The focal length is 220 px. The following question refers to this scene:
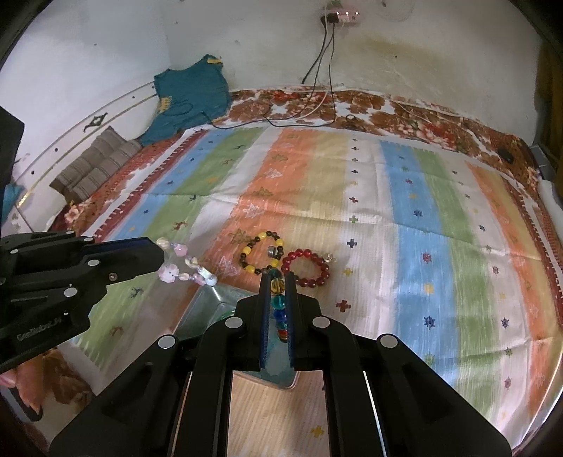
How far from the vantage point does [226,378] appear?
2.15 inches

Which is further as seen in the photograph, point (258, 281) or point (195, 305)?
point (258, 281)

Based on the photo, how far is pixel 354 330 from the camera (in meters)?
0.245

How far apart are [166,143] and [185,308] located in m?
0.694

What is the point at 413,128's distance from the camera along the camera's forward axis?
65.2 centimetres

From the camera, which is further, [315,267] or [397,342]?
[315,267]

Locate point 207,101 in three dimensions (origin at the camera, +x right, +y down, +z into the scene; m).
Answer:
(-0.334, -0.584, 0.820)

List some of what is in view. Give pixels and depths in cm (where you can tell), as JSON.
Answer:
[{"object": "tray", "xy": [204, 302], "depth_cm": 25.2}, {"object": "pink-and-white bead bracelet", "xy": [183, 264]}]

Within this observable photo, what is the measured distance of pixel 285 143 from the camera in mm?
598

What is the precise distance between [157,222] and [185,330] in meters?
0.288

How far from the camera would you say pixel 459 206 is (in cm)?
38.7

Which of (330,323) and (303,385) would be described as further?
(303,385)

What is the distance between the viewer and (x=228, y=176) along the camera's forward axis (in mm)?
509

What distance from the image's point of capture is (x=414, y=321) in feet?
0.803

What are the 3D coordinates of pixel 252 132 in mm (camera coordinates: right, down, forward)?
(-97, -329, 674)

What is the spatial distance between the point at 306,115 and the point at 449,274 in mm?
706

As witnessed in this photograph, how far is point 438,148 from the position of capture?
577mm

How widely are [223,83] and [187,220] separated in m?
0.906
